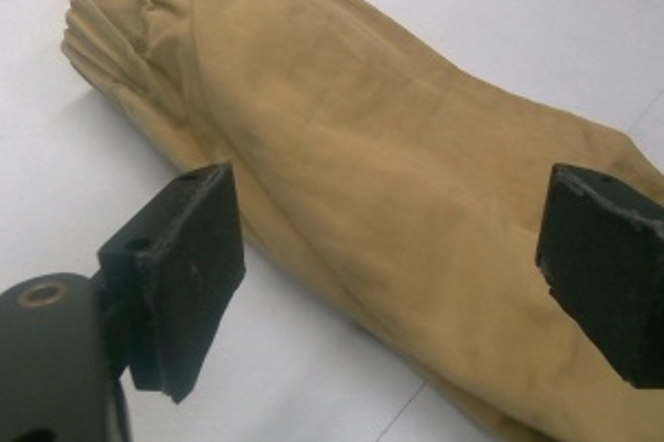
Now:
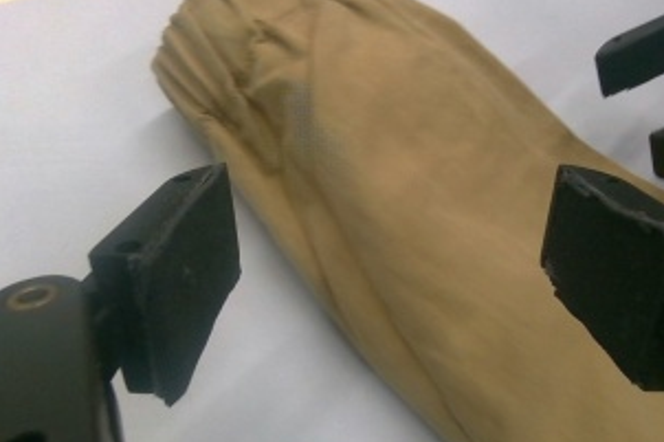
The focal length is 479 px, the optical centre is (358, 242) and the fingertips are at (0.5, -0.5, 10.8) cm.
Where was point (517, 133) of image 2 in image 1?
[399, 67]
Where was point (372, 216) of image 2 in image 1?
[259, 134]
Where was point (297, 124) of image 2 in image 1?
[190, 72]
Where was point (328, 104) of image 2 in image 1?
[211, 49]
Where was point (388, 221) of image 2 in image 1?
[272, 137]
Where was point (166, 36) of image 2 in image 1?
[69, 18]
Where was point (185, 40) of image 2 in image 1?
[86, 19]
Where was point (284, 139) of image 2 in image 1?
[184, 90]
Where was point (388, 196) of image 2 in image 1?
[271, 118]
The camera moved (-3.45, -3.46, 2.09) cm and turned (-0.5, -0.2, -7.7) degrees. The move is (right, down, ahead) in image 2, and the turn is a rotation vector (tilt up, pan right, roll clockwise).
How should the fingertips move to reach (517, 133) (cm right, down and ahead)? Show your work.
In image 1: (399, 67)
Lens distortion: small
Without the rotation = (399, 67) rotated by (0.5, 0.2, 7.7) degrees = (424, 69)
Shift in x = 424 - 517 = -93 px
Pixels from centre = 424 - 358 = 66 px
Depth = (focal length · move right - pixels from centre · move ahead) / shift = (479 · (-3.45) - 66 · 2.09) / (-93) = (-1652.55 - 137.94) / (-93) = -1790.49 / (-93) = 19.3 cm
Right of the camera = (x - centre x) · depth / focal length = (517 - 358) · 19.3 / 479 = 6.4 cm
Down from the camera = (y - centre y) · depth / focal length = (133 - 242) · 19.3 / 479 = -4.4 cm
From the fingertips = (right, down, depth) - fingertips = (6.4, -4.4, 19.3) - (0.5, -0.5, 10.8) = (5.9, -3.9, 8.5) cm
Would closing now pinch that exact spot? no
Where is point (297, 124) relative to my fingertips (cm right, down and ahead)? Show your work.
In image 1: (190, 72)
Lens distortion: small
Without the rotation = (190, 72) rotated by (0.5, 0.2, 7.7) degrees = (216, 47)
Shift in x = 216 - 297 = -81 px
Pixels from centre = 216 - 358 = -142 px
Depth = (focal length · move right - pixels from centre · move ahead) / shift = (479 · (-3.45) - (-142) · 2.09) / (-81) = (-1652.55 - (-296.78)) / (-81) = -1355.77 / (-81) = 16.7 cm
Right of the camera = (x - centre x) · depth / focal length = (297 - 358) · 16.7 / 479 = -2.1 cm
Down from the camera = (y - centre y) · depth / focal length = (124 - 242) · 16.7 / 479 = -4.1 cm
From the fingertips = (right, down, depth) - fingertips = (-2.1, -4.1, 16.7) - (0.5, -0.5, 10.8) = (-2.6, -3.6, 5.9) cm
Would closing now pinch that exact spot? no
